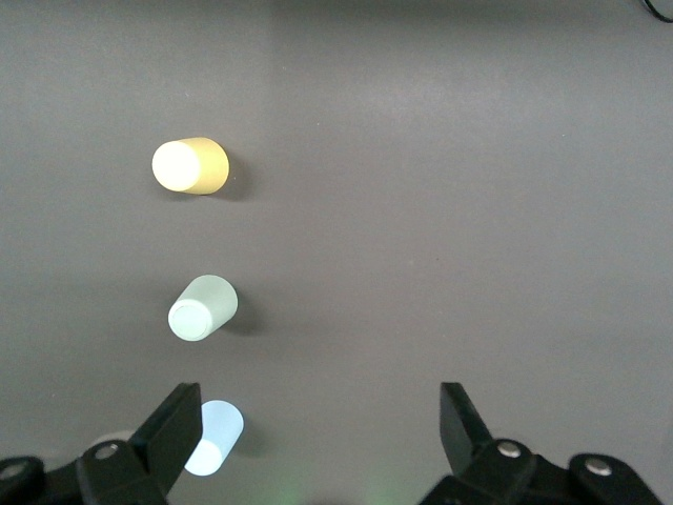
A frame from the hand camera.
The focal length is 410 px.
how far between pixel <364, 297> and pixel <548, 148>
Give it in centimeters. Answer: 32
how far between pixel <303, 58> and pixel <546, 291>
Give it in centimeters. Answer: 46
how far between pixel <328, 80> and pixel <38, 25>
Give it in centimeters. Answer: 37
